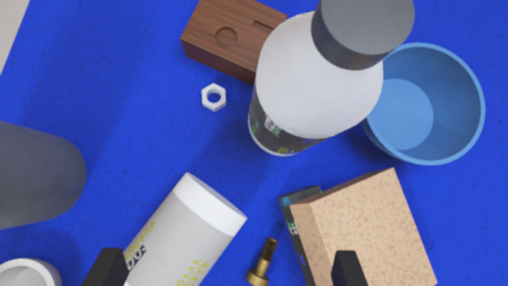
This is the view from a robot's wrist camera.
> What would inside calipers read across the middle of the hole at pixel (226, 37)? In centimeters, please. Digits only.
1.7
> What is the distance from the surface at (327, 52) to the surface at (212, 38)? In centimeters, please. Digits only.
15.0
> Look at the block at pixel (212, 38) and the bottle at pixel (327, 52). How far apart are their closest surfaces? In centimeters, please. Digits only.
0.6
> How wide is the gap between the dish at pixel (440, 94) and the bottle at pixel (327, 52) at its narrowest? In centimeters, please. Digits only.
2.4
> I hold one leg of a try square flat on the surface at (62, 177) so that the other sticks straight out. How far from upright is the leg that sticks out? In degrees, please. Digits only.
90
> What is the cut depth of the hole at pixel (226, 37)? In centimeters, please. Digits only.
0.4
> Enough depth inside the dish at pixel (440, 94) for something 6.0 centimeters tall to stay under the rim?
No.
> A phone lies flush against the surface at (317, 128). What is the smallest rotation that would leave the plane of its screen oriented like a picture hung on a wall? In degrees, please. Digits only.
28
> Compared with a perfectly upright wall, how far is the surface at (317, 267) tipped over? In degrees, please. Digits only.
24
